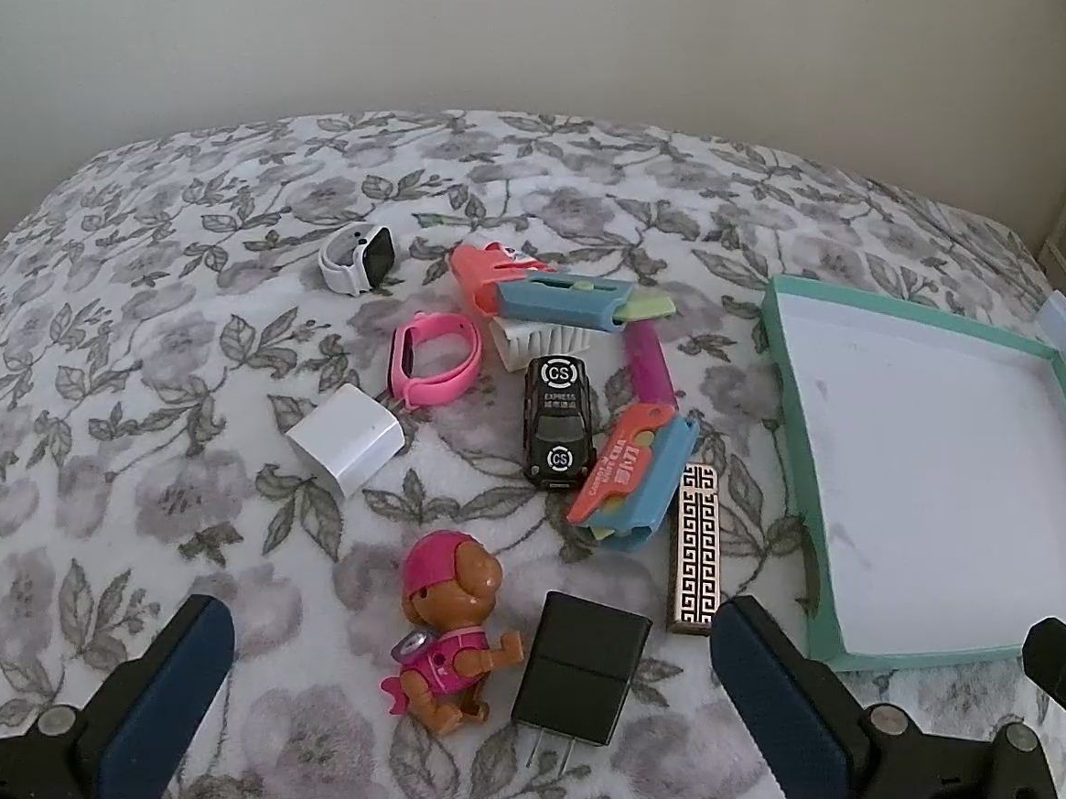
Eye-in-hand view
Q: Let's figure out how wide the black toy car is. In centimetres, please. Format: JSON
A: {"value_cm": 3.3}
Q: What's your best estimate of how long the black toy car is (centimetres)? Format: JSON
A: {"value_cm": 6.7}
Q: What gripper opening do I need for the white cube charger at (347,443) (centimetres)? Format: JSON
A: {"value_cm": 4.4}
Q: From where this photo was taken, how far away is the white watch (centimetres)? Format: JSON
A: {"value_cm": 33.9}
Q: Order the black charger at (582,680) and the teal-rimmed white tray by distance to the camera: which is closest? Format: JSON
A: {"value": "black charger"}
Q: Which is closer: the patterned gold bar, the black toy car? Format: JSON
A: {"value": "patterned gold bar"}
